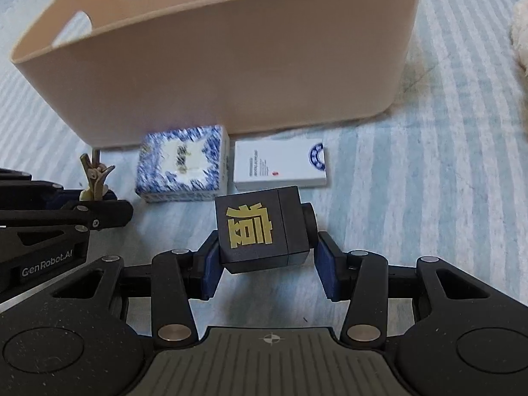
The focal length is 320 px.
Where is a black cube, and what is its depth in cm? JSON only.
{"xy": [267, 229], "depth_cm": 12.3}
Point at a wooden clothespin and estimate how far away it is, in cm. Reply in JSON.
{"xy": [97, 171], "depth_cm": 17.6}
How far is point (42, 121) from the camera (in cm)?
28.1
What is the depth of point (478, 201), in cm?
18.4
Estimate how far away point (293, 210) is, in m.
0.13
